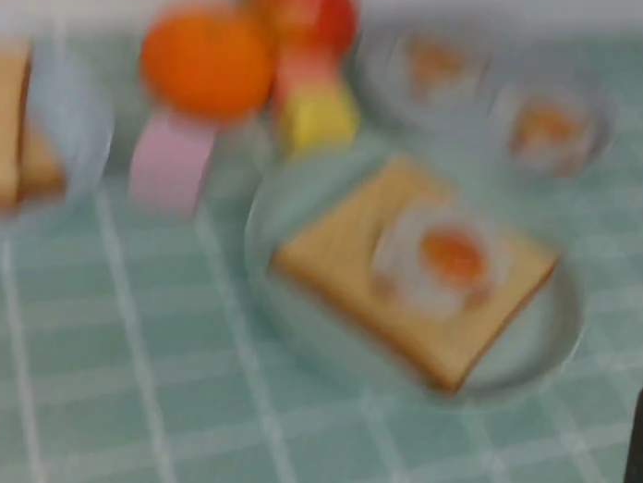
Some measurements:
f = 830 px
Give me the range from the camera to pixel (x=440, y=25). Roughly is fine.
~61cm.
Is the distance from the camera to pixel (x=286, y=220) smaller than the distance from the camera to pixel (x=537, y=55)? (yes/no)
Yes.
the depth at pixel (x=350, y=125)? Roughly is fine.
~49cm.
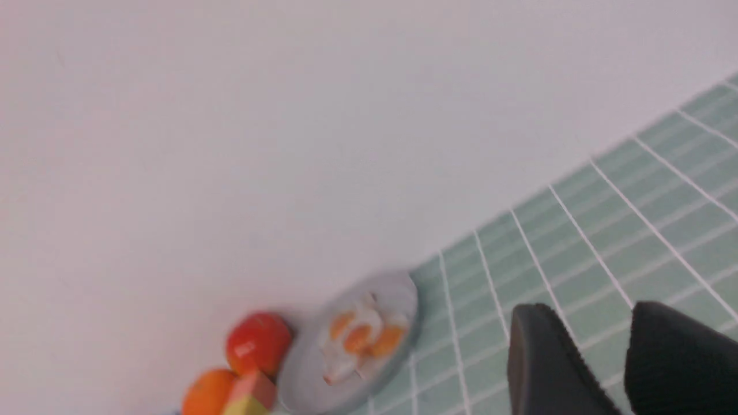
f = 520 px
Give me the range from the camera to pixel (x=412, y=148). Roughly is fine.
~57cm.
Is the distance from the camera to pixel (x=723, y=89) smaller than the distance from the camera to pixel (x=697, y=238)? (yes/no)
No.
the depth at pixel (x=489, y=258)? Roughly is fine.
~56cm.
